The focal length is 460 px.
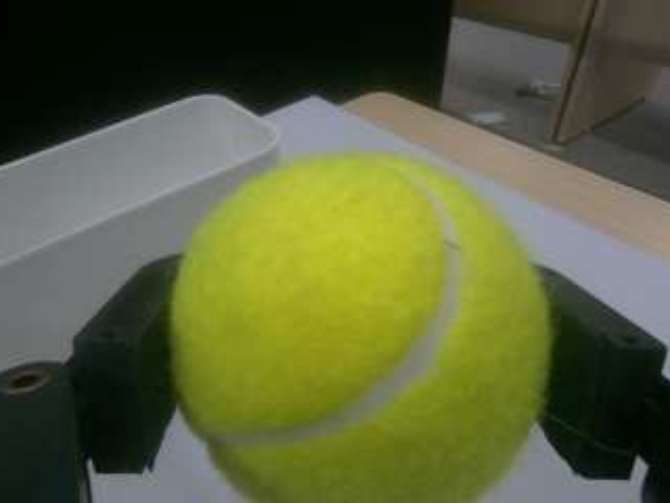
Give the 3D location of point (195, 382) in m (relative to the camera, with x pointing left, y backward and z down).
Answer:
(0.022, -0.070, 0.020)

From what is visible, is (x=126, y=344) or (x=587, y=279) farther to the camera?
(x=587, y=279)

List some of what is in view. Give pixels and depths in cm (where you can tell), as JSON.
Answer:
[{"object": "bin", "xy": [15, 252]}, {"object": "ball", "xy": [361, 332], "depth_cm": 6.2}]

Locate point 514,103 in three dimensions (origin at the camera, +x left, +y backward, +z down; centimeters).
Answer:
(-76.0, -199.6, -63.0)

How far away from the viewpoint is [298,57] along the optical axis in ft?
4.332

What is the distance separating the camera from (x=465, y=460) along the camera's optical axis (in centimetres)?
6.7

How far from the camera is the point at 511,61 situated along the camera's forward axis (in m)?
2.345

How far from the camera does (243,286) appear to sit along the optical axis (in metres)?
0.066

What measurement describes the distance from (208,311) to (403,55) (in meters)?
1.523

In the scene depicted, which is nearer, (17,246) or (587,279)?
(17,246)

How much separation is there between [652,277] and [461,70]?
7.344ft

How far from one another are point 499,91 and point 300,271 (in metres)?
2.282

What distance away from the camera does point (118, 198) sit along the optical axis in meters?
0.287

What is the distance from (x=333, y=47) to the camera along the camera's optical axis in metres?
1.376

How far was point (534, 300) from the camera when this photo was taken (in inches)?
2.95

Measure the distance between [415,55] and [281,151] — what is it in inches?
45.66

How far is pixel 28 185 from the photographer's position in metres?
0.250

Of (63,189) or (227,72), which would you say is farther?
(227,72)
